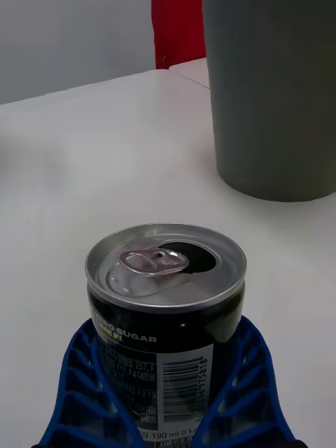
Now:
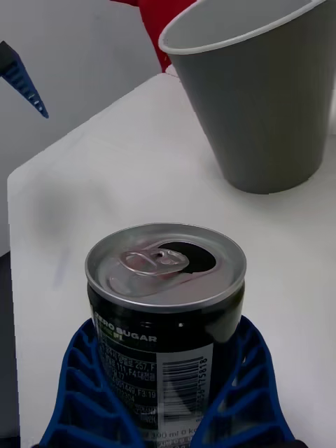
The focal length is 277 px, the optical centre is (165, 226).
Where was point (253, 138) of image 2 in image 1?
[288, 101]
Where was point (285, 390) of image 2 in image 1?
out of view
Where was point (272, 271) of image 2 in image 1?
[274, 302]
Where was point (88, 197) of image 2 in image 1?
[33, 157]
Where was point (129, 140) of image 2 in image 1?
[107, 114]
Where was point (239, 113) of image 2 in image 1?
[283, 48]
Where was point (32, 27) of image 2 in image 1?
out of view
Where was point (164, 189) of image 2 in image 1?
[135, 169]
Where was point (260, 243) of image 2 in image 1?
[257, 259]
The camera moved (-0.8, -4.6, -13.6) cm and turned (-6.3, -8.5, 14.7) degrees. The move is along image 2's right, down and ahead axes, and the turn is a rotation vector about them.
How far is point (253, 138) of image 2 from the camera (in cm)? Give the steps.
In image 1: (288, 101)
Lens distortion: small
Corrected for the turn = (288, 101) rotated by (6.3, 8.5, -14.7) degrees = (305, 13)
Shift in y = 13 − 138 = -125 px
Pixels from centre = 13 − 226 = -213 px
Depth = (focal length × move down − pixels from centre × move ahead) / shift = (277 × (-4.6) − (-213) × (-13.6)) / (-125) = (-1274.2 − 2896.8) / (-125) = -4171 / (-125) = 33.4 cm
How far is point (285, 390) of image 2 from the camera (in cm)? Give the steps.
In image 1: out of view, so can't triangulate
Depth by eye ≈ 25.5 cm
